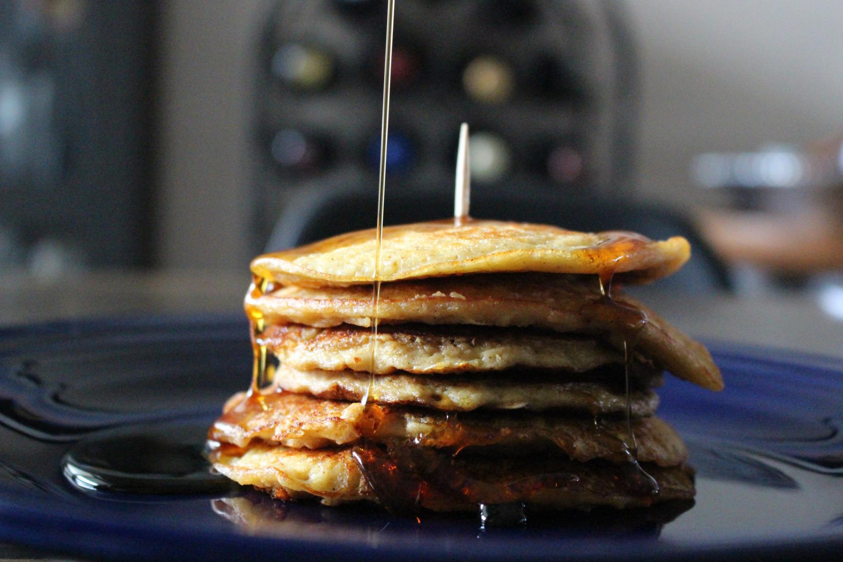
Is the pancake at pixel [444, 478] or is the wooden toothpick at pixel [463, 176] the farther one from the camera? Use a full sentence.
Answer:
Measured from the camera, the farther of the pancake at pixel [444, 478] and the wooden toothpick at pixel [463, 176] is the wooden toothpick.
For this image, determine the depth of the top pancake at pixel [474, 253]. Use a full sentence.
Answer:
In camera coordinates, the top pancake at pixel [474, 253] has a depth of 27.7 cm.
